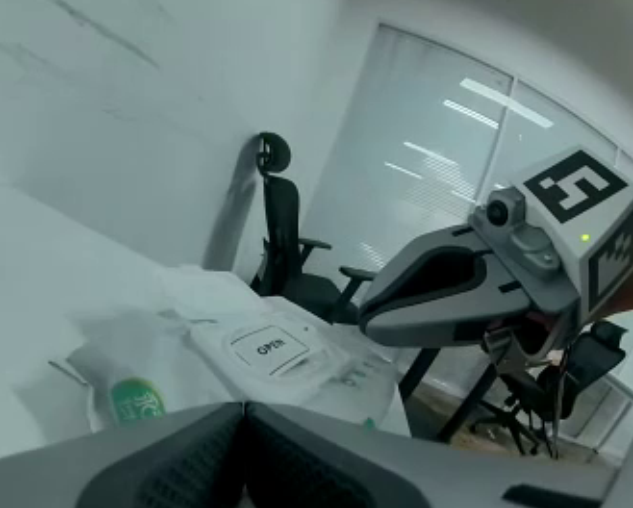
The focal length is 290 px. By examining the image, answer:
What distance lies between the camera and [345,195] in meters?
2.348

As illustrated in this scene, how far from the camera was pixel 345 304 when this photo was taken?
63.24 inches

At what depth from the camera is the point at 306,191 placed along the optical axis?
91.76 inches

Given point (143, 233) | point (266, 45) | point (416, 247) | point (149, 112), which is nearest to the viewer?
point (416, 247)

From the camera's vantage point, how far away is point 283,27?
120.4 centimetres

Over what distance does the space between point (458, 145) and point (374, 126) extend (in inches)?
27.48

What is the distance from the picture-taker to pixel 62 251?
240mm

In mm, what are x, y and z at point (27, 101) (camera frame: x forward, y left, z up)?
(299, 456, 267)

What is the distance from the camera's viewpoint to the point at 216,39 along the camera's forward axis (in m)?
0.765

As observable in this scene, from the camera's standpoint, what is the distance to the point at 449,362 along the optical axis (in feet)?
7.709

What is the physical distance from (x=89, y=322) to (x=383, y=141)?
2413 millimetres

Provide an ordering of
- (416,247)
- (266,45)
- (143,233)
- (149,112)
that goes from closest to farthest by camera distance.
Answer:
1. (416,247)
2. (149,112)
3. (143,233)
4. (266,45)

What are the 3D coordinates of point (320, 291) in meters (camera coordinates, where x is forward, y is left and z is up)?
(1.741, -0.026, -0.223)

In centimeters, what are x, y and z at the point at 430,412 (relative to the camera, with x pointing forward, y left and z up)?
(202.0, -88.7, -115.8)

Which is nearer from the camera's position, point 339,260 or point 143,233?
point 143,233

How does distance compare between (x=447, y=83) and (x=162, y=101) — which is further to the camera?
(x=447, y=83)

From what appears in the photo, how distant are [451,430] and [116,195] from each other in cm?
220.4

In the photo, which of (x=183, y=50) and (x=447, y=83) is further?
(x=447, y=83)

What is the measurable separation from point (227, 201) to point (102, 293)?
1.249 meters

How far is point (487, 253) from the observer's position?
0.207m

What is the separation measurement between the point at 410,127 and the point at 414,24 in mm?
926

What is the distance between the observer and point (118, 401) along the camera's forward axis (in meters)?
0.096

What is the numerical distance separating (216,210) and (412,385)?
158.7 cm
